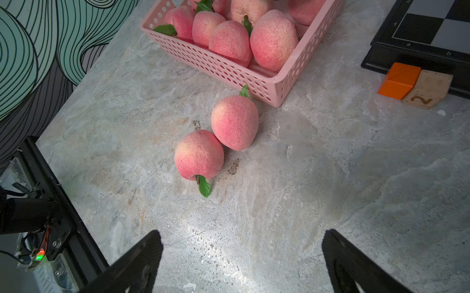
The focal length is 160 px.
Query: Which is in closer range of the fingertips, the pink basket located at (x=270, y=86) or the peach located at (x=234, y=118)?
Result: The peach.
Query: Compared with the jaws, is the chessboard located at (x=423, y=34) on the left or the right?
Result: Right.
Query: What is the depth gap between the gripper fingertips and the chessboard, along the approach direction only, in mm? Roughly is fine.
Result: About 182 millimeters.
